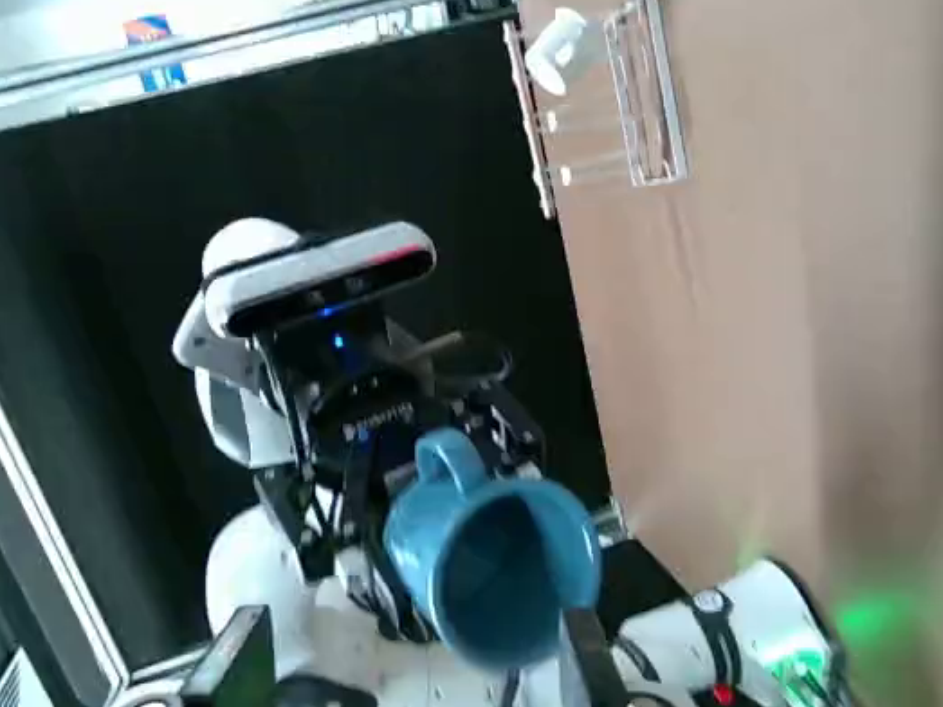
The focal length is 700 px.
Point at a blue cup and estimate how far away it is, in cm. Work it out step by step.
Location: (467, 565)
Endpoints: (443, 639), (528, 480)
Span in the image = sqrt((528 - 443)^2 + (639 - 480)^2) = 180 px
True span ≈ 5.6 cm
Depth = focal length * true span / span in the image = 700 * 5.6 / 180 = 21.8 cm
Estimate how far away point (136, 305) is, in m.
1.413
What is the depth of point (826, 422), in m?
0.768
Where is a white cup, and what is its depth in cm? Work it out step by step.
Location: (565, 51)
Endpoints: (541, 85), (587, 22)
Span in the image = sqrt((587 - 541)^2 + (85 - 22)^2) = 78 px
True span ≈ 11.1 cm
Depth = focal length * true span / span in the image = 700 * 11.1 / 78 = 99.6 cm
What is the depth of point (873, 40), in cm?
56.5
